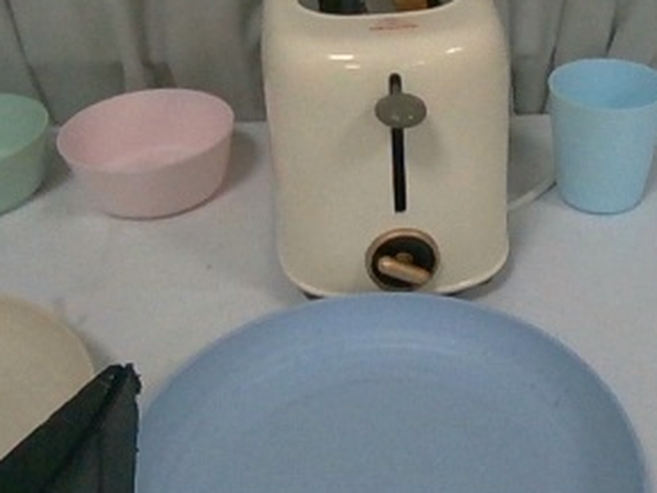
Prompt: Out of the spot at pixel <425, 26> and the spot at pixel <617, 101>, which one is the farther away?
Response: the spot at pixel <617, 101>

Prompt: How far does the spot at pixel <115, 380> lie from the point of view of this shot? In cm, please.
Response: 9.6cm

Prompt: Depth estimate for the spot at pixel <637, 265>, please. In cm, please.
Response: 54.0cm

